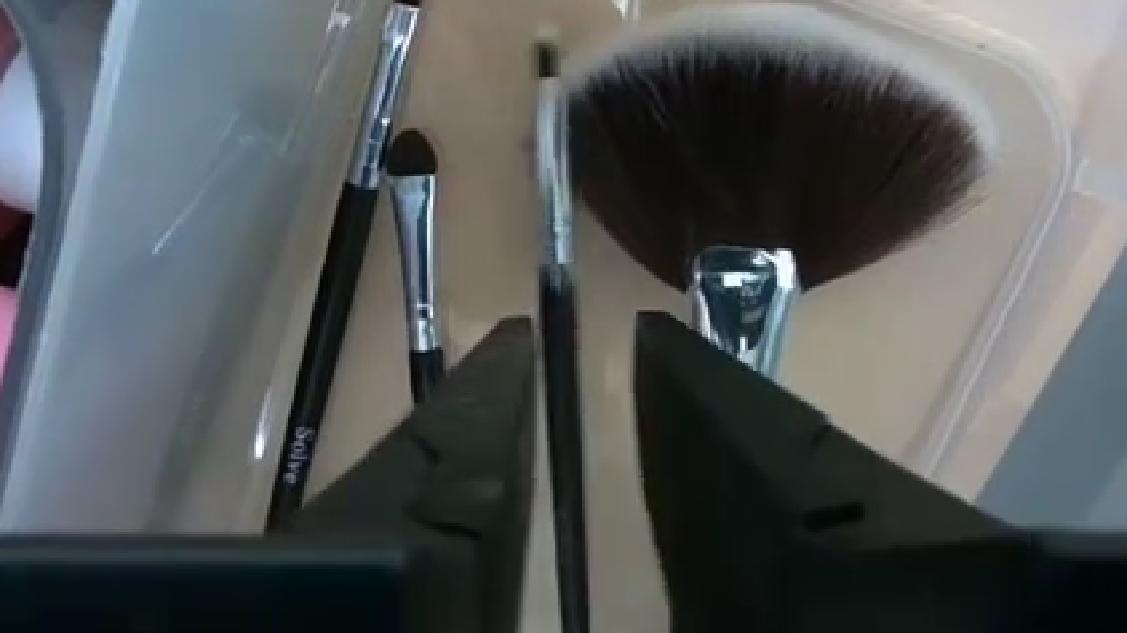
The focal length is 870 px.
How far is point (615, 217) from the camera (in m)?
0.136
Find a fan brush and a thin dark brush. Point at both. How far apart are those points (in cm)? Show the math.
Fan brush: pixel (778, 166), depth ≈ 13.1 cm
Thin dark brush: pixel (554, 287), depth ≈ 15.0 cm
Gap in the image plane ≈ 3.9 cm
Depth gap = 15.0 - 13.1 = 1.9 cm
Total distance = √(gap in the image plane² + depth gap²) = √(3.9² + 1.9²) = 4.3 cm
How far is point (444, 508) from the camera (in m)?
0.060
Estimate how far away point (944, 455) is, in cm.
16.2
